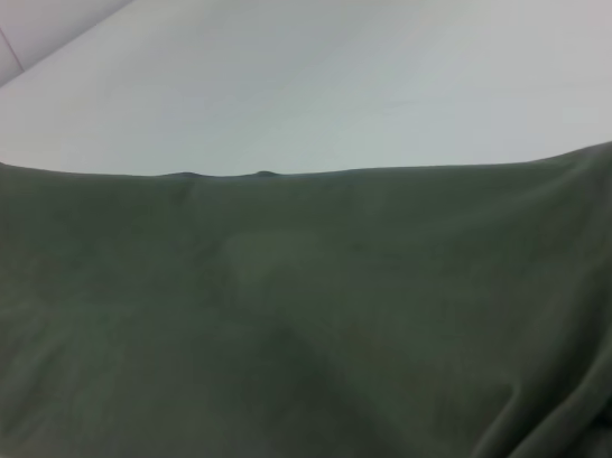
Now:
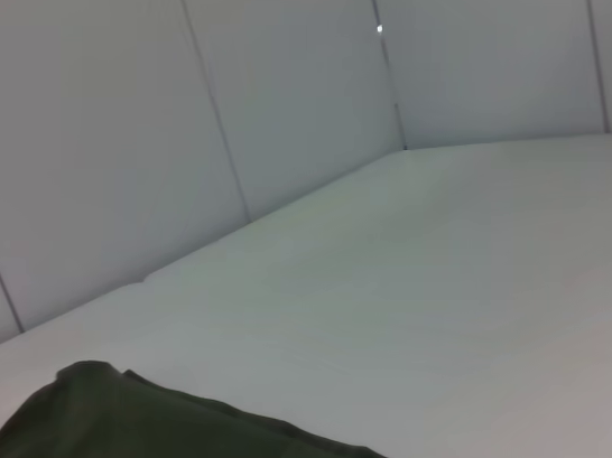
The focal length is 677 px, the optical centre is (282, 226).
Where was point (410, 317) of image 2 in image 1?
[181, 116]
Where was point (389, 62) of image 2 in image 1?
out of view
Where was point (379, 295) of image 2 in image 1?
[153, 105]
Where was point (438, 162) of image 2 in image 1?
out of view
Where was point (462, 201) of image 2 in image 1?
[229, 11]
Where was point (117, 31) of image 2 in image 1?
out of view
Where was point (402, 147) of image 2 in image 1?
out of view
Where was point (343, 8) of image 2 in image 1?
out of view
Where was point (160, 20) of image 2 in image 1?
out of view
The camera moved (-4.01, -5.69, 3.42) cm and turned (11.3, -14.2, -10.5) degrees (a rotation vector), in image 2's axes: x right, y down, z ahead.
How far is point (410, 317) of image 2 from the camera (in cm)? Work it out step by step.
Same point in image 1: (181, 116)
Lens distortion: small
Corrected for the turn = (181, 116) rotated by (-11.3, 14.2, 10.5) degrees = (359, 250)
Shift in y = 250 - 317 = -67 px
Pixels from centre = 250 - 226 = 24 px
Depth = (focal length * move down - pixels from centre * move ahead) / shift = (677 * (-5.69) - 24 * 3.42) / (-67) = (-3852.13 - 82.08) / (-67) = -3934.21 / (-67) = 58.7 cm
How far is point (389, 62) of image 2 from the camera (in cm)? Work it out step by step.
Same point in image 1: out of view, so can't triangulate
Estimated depth ~ 126.7 cm
